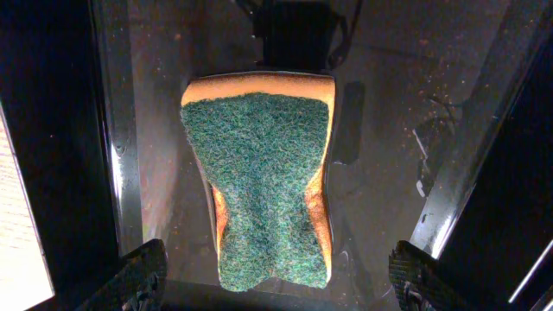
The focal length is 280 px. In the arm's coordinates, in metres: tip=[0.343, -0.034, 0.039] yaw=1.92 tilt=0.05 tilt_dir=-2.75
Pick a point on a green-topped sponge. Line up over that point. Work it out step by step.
Green-topped sponge: at (263, 173)
Going straight down, the gripper lands at: (276, 228)
Gap right in the image ≈ -0.004 m
Gap up in the image ≈ 0.024 m
Image right, in the arm's axes = (cos(yaw), sin(yaw)) = (cos(1.92), sin(1.92)) = (-0.342, 0.940)
Image up, in the arm's axes = (-sin(yaw), cos(yaw)) = (-0.940, -0.342)
Move = gap right × image right + gap up × image up = -0.004 × (-0.342, 0.940) + 0.024 × (-0.940, -0.342) = (-0.021, -0.012) m
Target = tip + move = (0.343, -0.034) + (-0.021, -0.012) = (0.322, -0.046) m
Distance to move = √((-0.021)² + (-0.012)²) = 0.024 m
Already lined up (within 0.02 m)? 0.024 ≥ 0.02, so no
